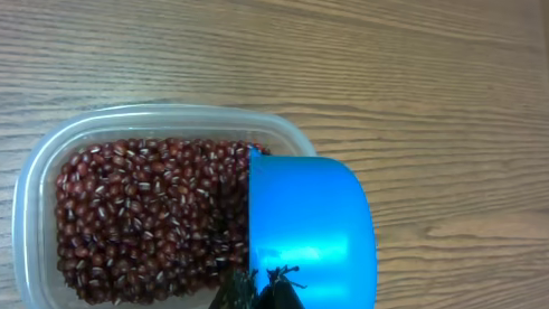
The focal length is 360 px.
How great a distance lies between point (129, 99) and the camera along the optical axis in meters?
0.25

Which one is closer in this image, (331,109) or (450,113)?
(331,109)

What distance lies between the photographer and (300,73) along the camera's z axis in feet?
1.02

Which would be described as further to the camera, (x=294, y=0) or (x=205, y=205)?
(x=294, y=0)

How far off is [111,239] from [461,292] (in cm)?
34.1

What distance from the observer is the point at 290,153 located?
0.23 meters

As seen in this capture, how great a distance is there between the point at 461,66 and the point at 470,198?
0.15 m

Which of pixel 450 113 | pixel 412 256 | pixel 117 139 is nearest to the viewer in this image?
pixel 117 139

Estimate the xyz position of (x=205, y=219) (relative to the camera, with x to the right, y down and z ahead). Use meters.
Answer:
(-0.041, 0.038, 0.212)

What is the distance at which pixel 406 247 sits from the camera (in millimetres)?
342

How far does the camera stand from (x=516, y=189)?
424 mm

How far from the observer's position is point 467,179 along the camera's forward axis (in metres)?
0.39

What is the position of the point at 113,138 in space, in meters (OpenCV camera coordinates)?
(-0.086, -0.009, 0.192)

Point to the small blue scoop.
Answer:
(310, 244)

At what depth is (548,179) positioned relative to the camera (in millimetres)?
455

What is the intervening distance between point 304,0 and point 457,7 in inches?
8.17

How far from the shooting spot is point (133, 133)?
0.634 ft

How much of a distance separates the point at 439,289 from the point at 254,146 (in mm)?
251

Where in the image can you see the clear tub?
[32, 202]
